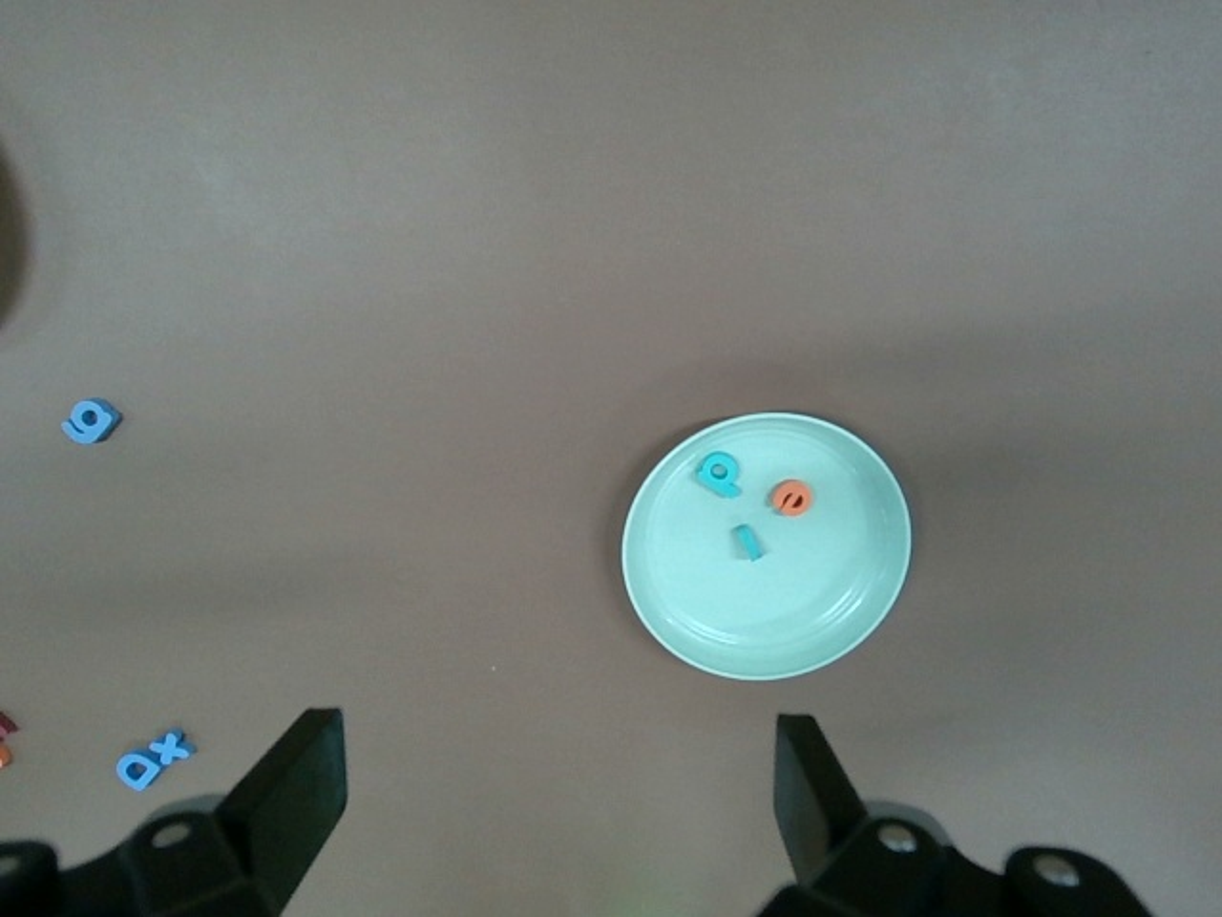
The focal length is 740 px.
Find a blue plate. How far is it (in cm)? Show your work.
Pixel: (757, 593)
Opposite edges: (623, 546), (909, 546)
Apparent span = 909 − 623 = 286 px
Real span ≈ 19.7 cm
Depth = focal length × real span ÷ apparent span = 740 × 19.7 ÷ 286 = 51.0 cm
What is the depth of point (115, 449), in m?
0.508
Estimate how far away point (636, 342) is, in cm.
48.9
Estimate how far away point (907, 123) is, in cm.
45.2
